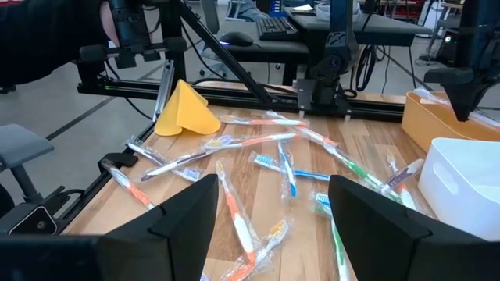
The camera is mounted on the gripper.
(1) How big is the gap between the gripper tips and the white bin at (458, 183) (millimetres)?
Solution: approximately 324 millimetres
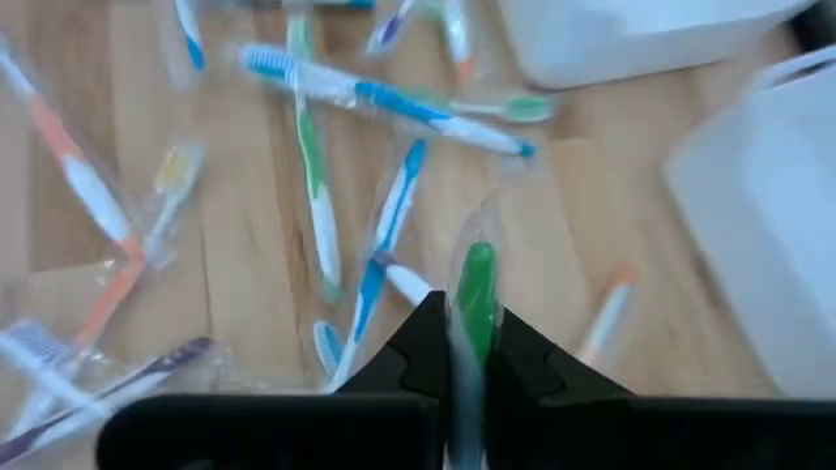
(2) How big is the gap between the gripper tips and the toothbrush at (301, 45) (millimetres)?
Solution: approximately 225 millimetres
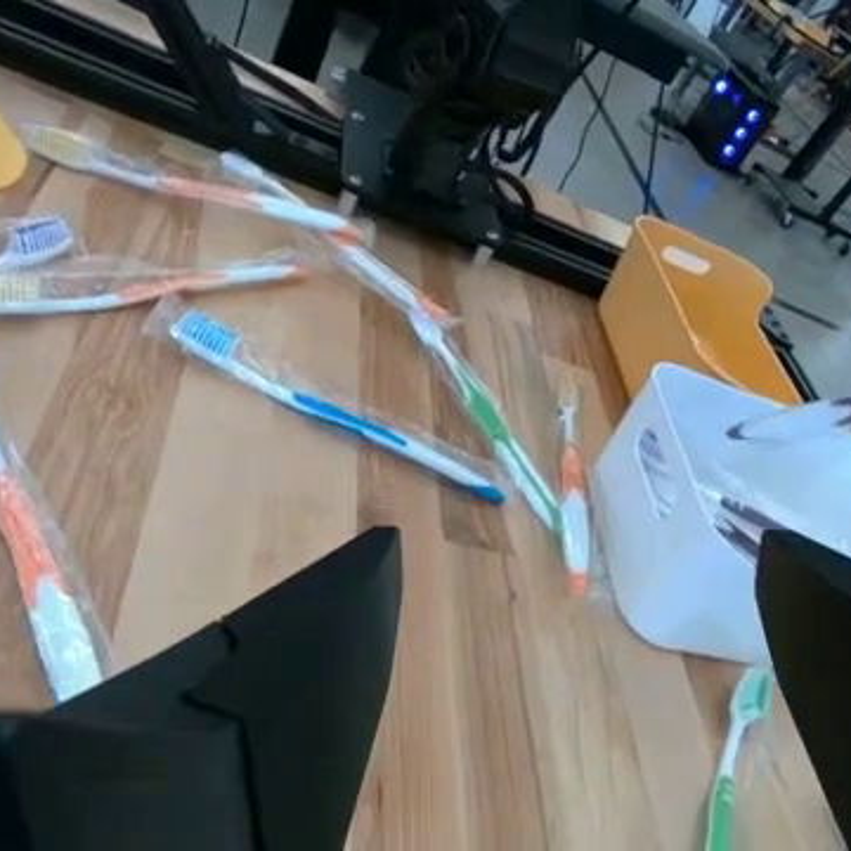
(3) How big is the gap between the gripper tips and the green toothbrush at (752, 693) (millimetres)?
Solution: approximately 326 millimetres
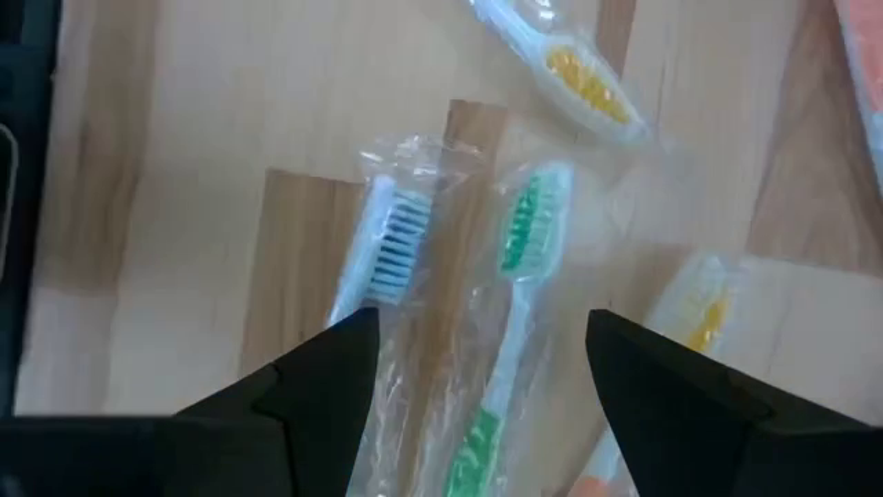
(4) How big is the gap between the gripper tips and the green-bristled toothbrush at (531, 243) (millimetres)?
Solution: approximately 25 millimetres
